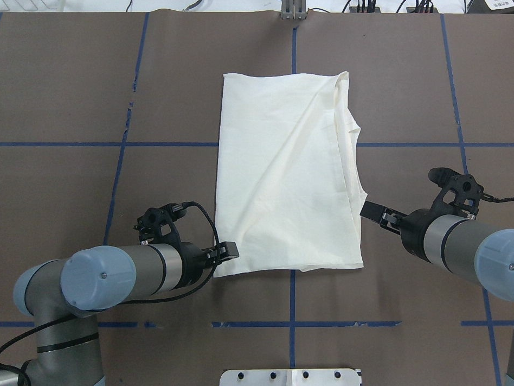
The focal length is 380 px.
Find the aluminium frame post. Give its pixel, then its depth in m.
(293, 7), 0.991 m
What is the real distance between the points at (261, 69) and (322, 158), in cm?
29.9
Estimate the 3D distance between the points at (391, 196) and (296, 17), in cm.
55.1
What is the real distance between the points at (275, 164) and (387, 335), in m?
0.428
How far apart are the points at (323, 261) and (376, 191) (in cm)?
20.5
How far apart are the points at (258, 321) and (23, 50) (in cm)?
92.0
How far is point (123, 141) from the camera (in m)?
0.894
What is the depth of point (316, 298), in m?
0.773
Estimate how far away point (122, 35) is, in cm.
101.0
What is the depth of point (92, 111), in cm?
92.9
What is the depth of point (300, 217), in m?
0.829
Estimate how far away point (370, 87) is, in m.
0.961
